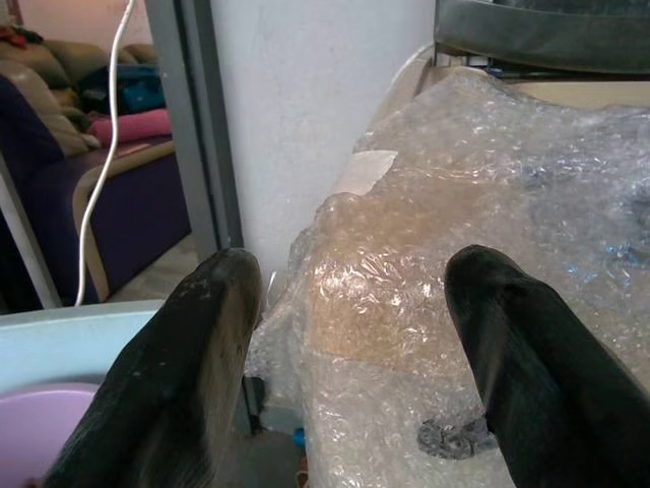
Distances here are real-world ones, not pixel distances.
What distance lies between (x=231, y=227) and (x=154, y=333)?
67.9 centimetres

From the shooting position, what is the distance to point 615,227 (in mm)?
133

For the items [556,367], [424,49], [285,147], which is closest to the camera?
[556,367]

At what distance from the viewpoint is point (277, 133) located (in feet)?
2.18

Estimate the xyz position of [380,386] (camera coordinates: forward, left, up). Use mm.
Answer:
(145, -18, -50)

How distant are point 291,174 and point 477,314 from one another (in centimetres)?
62.5

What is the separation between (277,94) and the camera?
63.0cm

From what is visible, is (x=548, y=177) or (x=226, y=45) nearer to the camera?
(x=548, y=177)

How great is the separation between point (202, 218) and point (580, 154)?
2.101ft

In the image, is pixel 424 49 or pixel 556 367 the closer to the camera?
pixel 556 367

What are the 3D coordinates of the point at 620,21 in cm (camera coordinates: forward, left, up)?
(38.6, -27.3, 20.7)

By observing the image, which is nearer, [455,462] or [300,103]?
[455,462]

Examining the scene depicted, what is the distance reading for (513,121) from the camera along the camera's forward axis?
0.17 m

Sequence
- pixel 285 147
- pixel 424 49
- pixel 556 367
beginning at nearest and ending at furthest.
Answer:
pixel 556 367, pixel 424 49, pixel 285 147

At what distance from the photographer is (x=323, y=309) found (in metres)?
0.14

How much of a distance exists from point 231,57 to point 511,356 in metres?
0.65

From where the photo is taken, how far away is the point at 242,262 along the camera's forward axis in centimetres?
9.4

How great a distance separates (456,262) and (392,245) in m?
0.04

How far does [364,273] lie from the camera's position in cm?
14.2

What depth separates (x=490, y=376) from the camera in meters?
0.08

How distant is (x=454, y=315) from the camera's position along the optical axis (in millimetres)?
104

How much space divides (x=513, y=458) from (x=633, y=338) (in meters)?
0.08

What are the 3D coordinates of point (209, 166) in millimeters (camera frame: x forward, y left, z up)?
(677, 194, 125)
